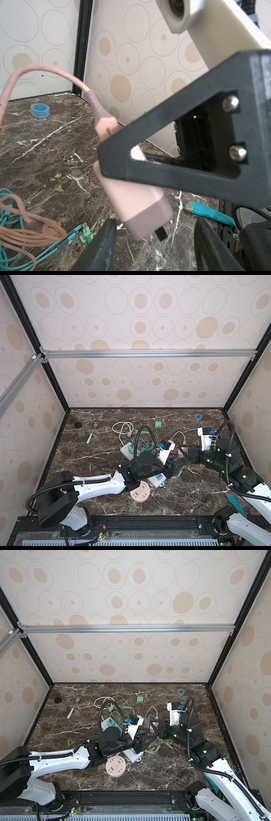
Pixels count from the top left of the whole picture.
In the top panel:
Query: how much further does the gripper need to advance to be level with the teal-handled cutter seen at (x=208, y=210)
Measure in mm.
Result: 235 millimetres
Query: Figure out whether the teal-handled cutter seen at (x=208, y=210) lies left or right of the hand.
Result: Right
